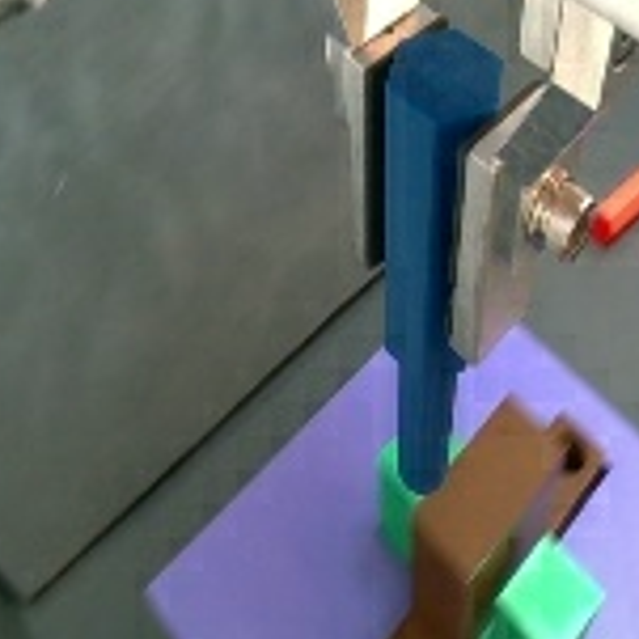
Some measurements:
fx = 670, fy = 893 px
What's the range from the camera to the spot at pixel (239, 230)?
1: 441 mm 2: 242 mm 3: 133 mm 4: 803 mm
1

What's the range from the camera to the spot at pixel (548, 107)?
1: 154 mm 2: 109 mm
2

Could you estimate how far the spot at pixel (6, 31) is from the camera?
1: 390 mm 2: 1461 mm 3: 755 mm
1

